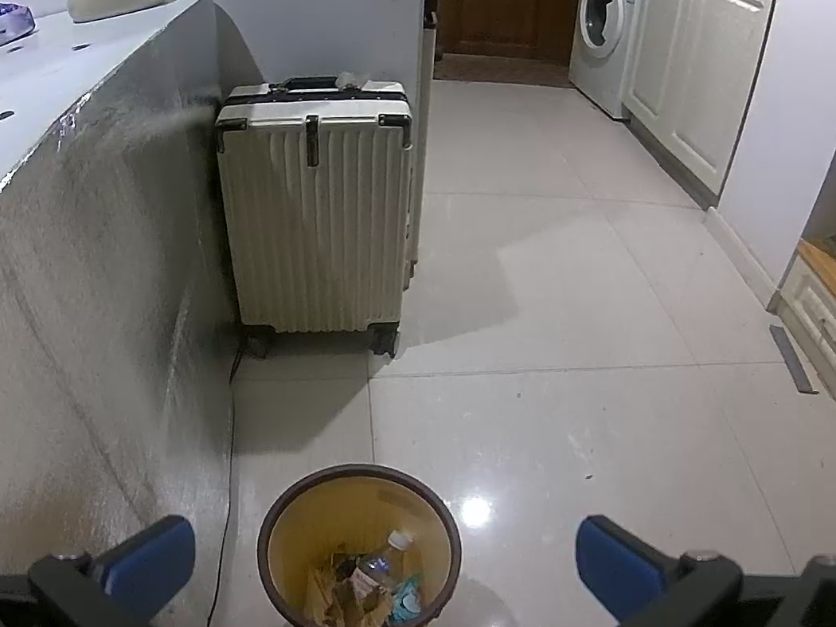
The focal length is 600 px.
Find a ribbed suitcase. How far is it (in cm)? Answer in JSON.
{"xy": [313, 158], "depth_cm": 98.1}
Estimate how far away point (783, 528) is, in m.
0.995
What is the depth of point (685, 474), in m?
1.098
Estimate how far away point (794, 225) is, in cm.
134.2
